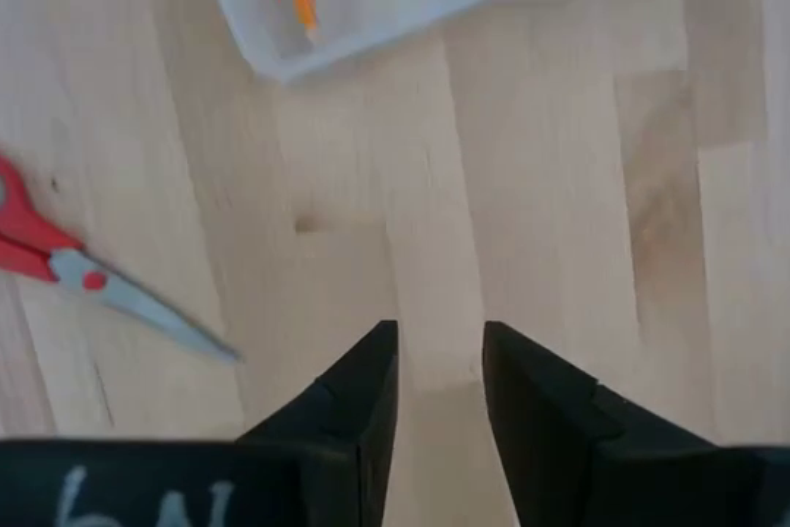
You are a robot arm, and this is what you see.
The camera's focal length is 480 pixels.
Query: How far am I from the scissors at <18, 242>, measured at the fingertips? No need to be exact.
Result: Approx. 225 mm.
